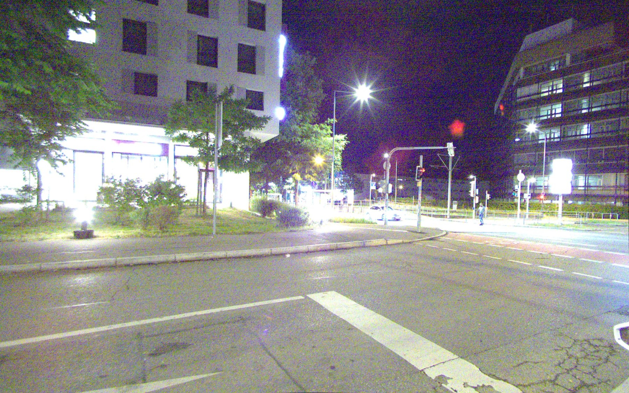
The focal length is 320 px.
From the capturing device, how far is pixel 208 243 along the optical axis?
313 inches

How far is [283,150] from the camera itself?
34049 mm

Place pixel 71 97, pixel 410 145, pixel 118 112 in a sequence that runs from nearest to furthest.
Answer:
pixel 71 97
pixel 118 112
pixel 410 145

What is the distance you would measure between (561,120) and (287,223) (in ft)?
194

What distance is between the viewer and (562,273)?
21.8ft

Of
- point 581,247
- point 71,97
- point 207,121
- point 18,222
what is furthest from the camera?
point 207,121

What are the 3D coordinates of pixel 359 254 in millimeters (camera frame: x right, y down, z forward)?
(1063, 1326, 8020)

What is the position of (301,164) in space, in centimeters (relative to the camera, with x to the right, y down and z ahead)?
(-164, -349, 3385)

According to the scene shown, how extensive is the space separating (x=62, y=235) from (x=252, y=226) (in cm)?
504

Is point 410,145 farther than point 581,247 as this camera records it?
Yes

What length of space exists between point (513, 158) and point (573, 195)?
445 inches

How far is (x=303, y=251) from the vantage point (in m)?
8.24

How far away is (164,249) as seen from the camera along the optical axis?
709 centimetres

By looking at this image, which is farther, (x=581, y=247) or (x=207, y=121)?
(x=207, y=121)

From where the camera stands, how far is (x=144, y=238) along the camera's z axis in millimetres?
8046

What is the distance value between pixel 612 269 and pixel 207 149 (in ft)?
42.3

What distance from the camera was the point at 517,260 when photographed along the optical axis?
7.86 metres

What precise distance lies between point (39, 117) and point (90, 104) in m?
1.95

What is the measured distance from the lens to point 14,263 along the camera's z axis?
5.43 m

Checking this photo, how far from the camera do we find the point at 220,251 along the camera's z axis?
7289 millimetres

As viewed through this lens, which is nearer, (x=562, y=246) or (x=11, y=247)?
(x=11, y=247)

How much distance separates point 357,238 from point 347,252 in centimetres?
157

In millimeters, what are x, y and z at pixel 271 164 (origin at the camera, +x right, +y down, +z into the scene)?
(-4668, -3354, 33213)
